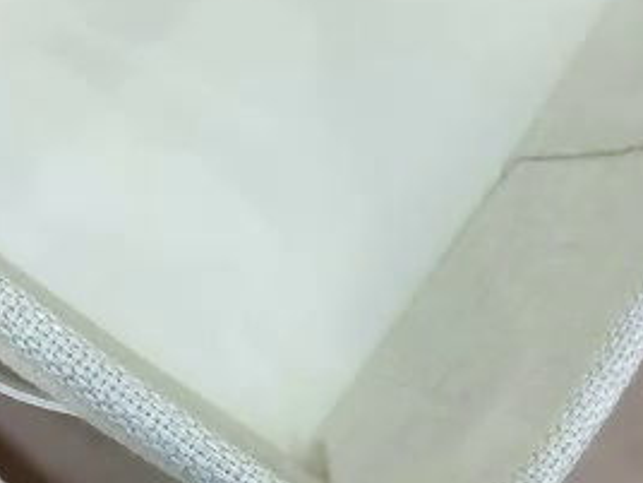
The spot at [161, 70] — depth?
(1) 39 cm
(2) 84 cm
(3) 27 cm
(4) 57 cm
(3) 27 cm
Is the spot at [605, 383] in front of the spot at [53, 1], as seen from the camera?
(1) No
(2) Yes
(2) Yes
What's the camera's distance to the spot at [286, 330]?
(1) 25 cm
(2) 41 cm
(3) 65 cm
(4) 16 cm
(1) 25 cm
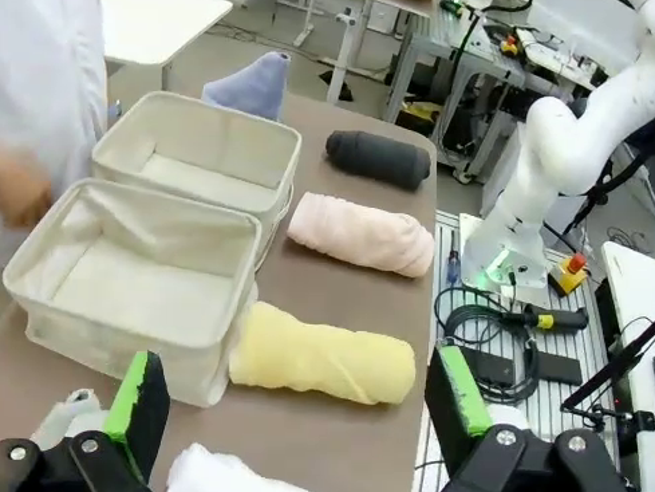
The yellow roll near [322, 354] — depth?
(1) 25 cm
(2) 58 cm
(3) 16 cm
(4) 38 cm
(2) 58 cm
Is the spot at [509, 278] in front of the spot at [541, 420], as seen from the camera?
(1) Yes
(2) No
(2) No
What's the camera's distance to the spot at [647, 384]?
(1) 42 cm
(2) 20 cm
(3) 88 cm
(3) 88 cm
